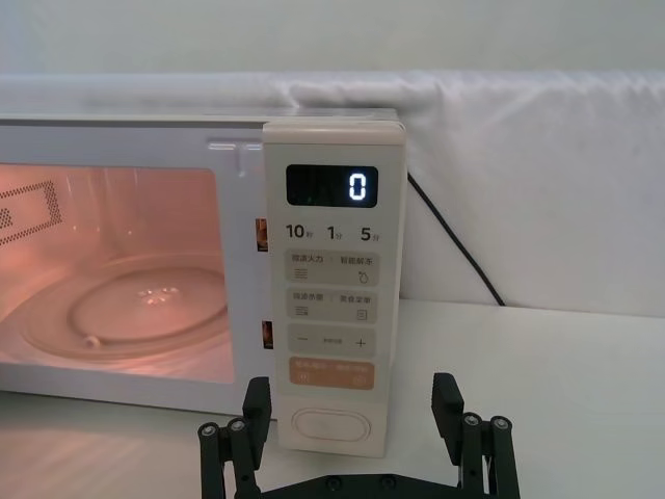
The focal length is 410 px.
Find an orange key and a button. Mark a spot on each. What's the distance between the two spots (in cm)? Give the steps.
Orange key: pixel (334, 371), depth: about 27.4 cm
Button: pixel (334, 427), depth: about 29.2 cm
Offset in the image plane: about 4.6 cm
Depth offset = 29.2 - 27.4 = 1.8 cm
Total distance = sqrt(offset in the image plane^2 + depth offset^2) = sqrt(4.6^2 + 1.8^2) = 4.9 cm
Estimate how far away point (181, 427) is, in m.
0.343
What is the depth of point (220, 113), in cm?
50.4
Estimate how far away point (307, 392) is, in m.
0.283
